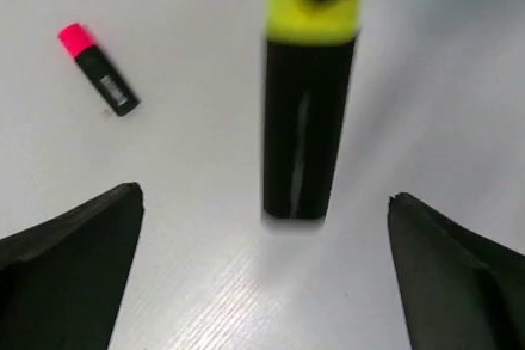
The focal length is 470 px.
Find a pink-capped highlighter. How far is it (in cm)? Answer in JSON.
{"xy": [99, 71], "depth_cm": 44.3}
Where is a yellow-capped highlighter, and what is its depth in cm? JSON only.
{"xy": [304, 118], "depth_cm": 15.3}
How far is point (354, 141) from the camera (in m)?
0.431
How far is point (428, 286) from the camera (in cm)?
10.8
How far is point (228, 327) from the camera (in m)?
0.400
